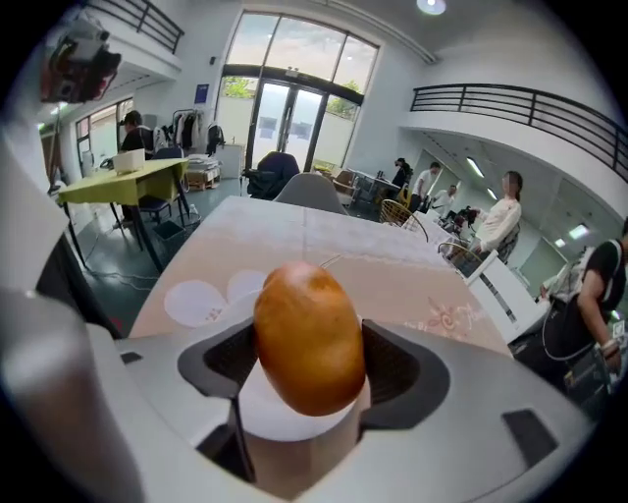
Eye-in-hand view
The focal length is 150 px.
**Question:** Distance of the point at (x=286, y=156) from the lens?
**Answer:** 135 centimeters

**Question:** Can you tell if the point at (x=269, y=310) is more than 3 centimeters away from the camera?
**Answer:** yes

**Question:** Distance of the point at (x=300, y=253) from the lens?
**Answer:** 26 centimeters

**Question:** Along the viewing direction, how far away is the point at (x=245, y=187)?
**Answer:** 266 centimeters

**Question:** Compute the depth of the point at (x=275, y=127) in camera coordinates.
**Answer:** 285 centimeters

**Question:** what is distance of the point at (x=252, y=289) to the camera
**Answer:** 18 centimeters

